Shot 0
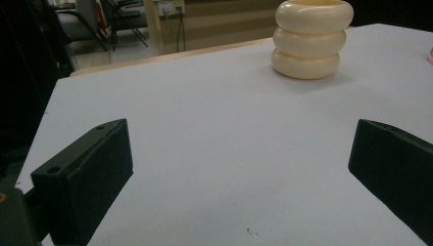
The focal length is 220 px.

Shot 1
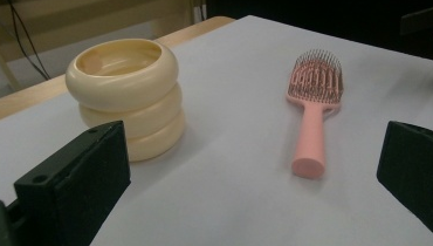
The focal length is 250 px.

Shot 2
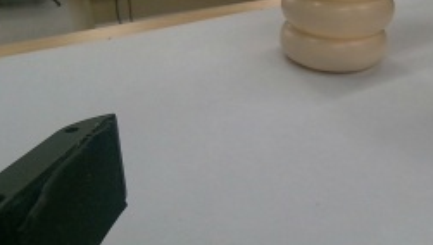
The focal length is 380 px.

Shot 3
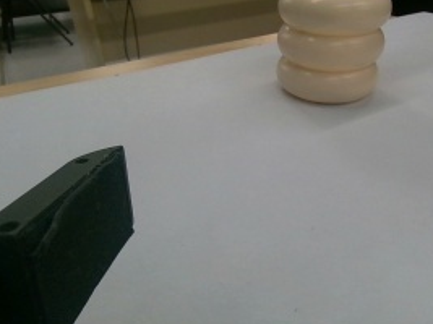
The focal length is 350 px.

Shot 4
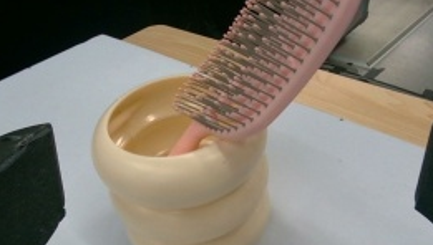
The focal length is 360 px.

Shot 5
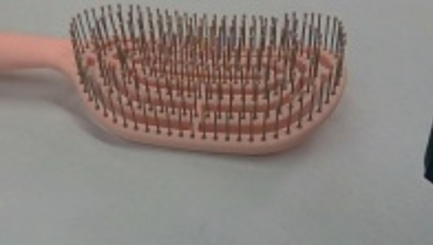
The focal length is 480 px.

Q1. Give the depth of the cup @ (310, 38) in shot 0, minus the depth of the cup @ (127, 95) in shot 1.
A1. 7.9 cm

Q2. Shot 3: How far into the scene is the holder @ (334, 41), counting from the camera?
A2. 29.4 cm

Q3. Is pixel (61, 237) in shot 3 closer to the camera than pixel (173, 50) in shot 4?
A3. Yes

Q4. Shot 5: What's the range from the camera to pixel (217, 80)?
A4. 20.9 cm

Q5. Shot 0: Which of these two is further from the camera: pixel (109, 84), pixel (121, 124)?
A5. Pixel (109, 84)

